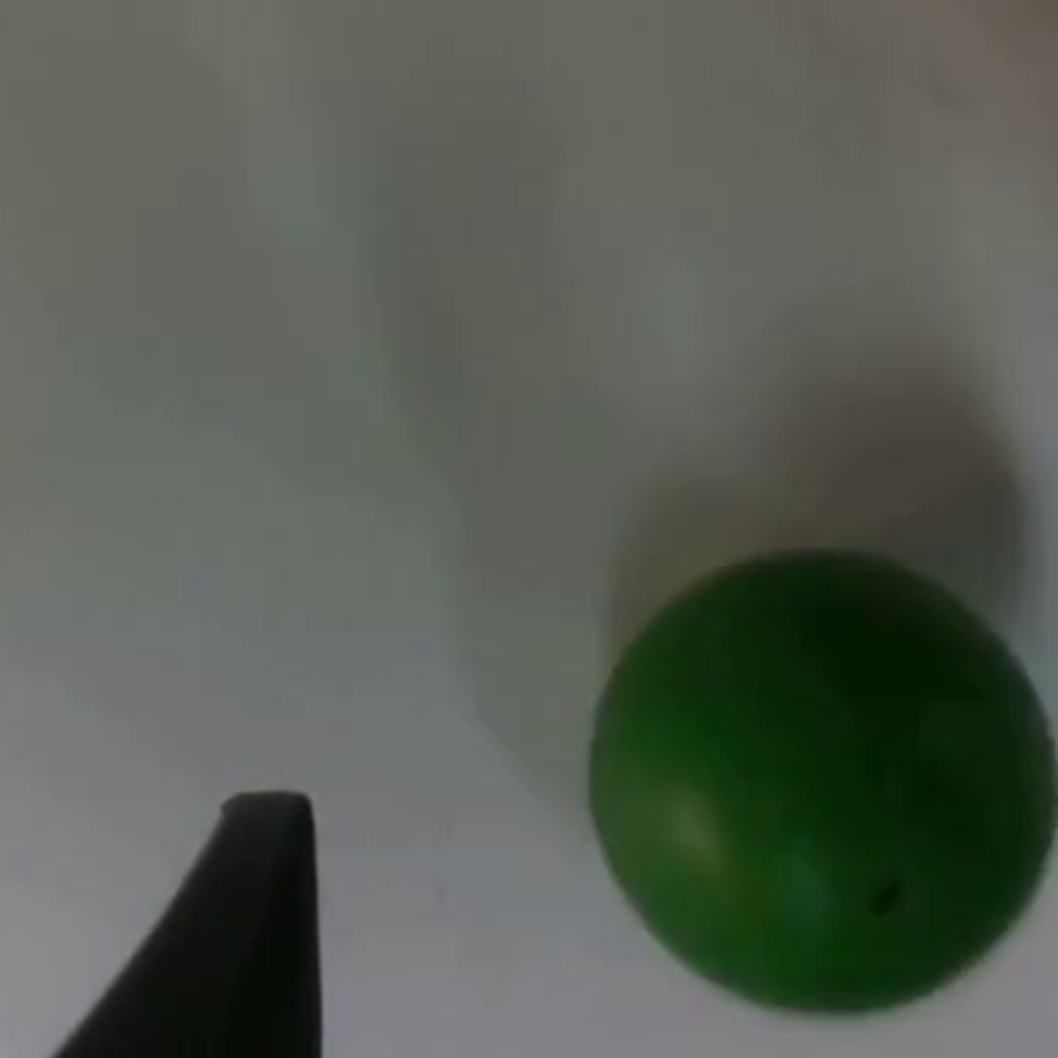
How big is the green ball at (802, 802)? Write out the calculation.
Actual size ≈ 4.1 cm
Edges: (663, 942), (979, 626)
Apparent size = sqrt((979 - 663)^2 + (942 - 626)^2) = 447 px
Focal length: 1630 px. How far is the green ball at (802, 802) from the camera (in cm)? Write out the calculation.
Distance = focal length * actual size / apparent size = 1630 * 4.1 / 447 = 15.0 cm
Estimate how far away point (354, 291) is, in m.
0.170
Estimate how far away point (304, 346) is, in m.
0.170
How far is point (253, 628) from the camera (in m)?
0.175
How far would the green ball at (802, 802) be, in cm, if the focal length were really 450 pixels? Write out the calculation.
Distance = focal length * actual size / apparent size = 450 * 4.1 / 447 = 4.1 cm
